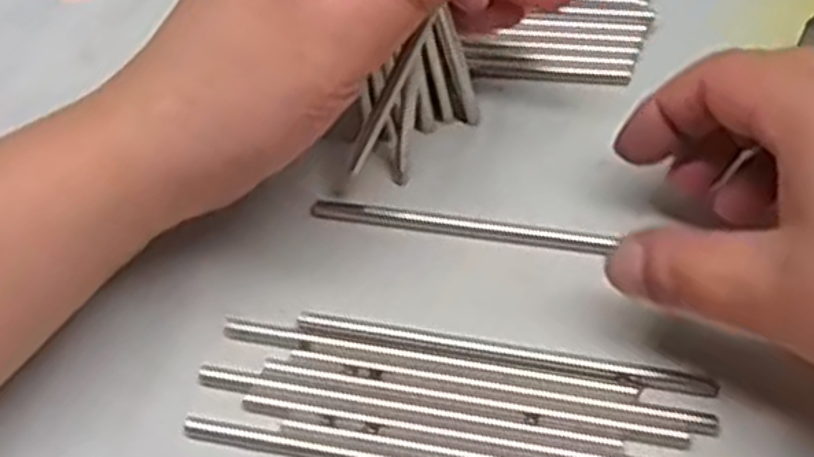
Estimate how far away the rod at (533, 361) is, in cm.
29.5
